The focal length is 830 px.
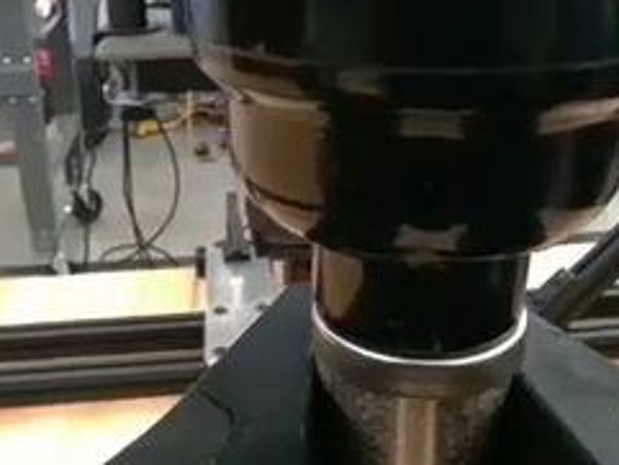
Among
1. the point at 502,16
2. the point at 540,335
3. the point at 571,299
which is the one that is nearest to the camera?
the point at 502,16

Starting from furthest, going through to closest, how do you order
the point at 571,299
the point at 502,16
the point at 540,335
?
the point at 571,299, the point at 540,335, the point at 502,16

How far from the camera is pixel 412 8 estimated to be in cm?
6.0

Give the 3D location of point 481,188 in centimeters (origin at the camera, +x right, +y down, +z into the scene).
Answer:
(1.4, -0.4, 6.7)

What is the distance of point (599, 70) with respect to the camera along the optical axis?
0.062 metres

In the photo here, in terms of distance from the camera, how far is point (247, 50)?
0.066 m

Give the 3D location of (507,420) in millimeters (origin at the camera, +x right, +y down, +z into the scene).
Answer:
(19, 18, 80)

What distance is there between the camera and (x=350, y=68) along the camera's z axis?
63 millimetres

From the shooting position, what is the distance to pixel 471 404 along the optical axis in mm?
77

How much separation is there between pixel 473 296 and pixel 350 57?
0.99 inches

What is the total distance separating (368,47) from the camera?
6.2 centimetres

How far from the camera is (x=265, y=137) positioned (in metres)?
0.072

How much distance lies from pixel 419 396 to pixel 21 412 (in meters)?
0.414

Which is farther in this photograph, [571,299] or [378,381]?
[571,299]

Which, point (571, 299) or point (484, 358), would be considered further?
point (571, 299)

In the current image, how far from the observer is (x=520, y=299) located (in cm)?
7.9

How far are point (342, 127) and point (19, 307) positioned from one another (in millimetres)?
486

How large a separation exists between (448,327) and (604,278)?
1.493 feet

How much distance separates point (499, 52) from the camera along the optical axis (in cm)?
6.1

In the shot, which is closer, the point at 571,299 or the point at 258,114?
the point at 258,114

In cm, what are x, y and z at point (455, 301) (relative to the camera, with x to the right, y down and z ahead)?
(1.3, 0.6, 7.4)

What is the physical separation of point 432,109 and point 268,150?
16mm
